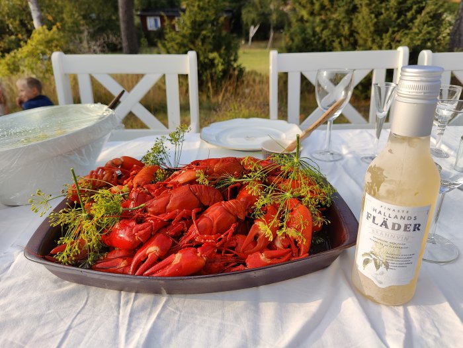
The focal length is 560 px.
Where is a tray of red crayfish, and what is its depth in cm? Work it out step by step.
Location: (194, 225)
Edge pixels: (32, 235), (352, 217)
Apparent size = √((352 - 32)² + (235 - 217)²) = 321 px
Real size ≈ 36.3 cm
Distance = focal length · real size / apparent size = 560 · 36.3 / 321 = 63.3 cm
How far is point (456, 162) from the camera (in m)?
0.631
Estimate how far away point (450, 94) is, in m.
0.808
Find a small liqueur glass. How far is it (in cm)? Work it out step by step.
Location: (381, 111)
Edge pixels: (368, 163), (387, 82)
Apparent size = √((387 - 368)² + (163 - 82)²) = 83 px
Real size ≈ 13.0 cm
Distance = focal length · real size / apparent size = 560 · 13.0 / 83 = 87.7 cm
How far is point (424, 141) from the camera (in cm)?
52.9
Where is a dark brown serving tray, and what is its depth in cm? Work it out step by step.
Location: (201, 282)
Edge pixels: (29, 259), (354, 243)
Apparent size = √((354 - 29)² + (259 - 243)²) = 325 px
Real size ≈ 34.2 cm
Distance = focal length · real size / apparent size = 560 · 34.2 / 325 = 58.9 cm
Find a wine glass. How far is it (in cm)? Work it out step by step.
Location: (327, 98)
Edge pixels: (325, 161), (336, 69)
Apparent size = √((336 - 325)² + (161 - 69)²) = 93 px
Real size ≈ 15.3 cm
Distance = focal length · real size / apparent size = 560 · 15.3 / 93 = 92.1 cm
